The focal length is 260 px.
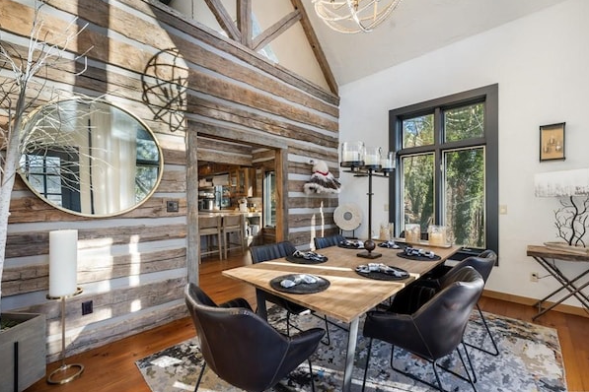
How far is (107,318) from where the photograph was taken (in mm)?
2339

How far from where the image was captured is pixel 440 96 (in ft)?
12.7

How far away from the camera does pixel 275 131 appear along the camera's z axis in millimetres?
3905

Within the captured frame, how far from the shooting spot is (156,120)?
8.79ft

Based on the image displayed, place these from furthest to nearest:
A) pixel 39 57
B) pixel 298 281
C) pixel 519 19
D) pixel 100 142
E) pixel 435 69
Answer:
pixel 435 69, pixel 519 19, pixel 100 142, pixel 39 57, pixel 298 281

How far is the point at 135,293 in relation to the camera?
251cm

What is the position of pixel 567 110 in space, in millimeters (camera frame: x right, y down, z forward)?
(3112, -971, 2928)

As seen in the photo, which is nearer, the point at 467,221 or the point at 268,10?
the point at 467,221

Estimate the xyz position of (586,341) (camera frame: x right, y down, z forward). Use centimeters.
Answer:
(269, 134, 235)

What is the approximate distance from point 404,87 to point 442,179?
1.63m

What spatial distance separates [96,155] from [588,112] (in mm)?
5051

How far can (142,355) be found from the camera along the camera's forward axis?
85.4 inches

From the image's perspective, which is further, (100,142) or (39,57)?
(100,142)

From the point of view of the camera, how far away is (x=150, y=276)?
2.63m

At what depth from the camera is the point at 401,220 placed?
4376mm

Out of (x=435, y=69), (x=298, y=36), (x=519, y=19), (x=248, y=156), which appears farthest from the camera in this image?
(x=248, y=156)

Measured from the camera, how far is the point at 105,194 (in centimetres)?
234

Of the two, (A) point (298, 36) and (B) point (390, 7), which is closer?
(B) point (390, 7)

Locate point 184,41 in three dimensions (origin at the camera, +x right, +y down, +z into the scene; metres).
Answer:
(-1.23, -1.74, 2.91)

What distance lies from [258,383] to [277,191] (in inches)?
121

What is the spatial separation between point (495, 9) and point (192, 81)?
12.7ft

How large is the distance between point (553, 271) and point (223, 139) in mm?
4225

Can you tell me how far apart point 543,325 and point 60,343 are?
4.54 meters
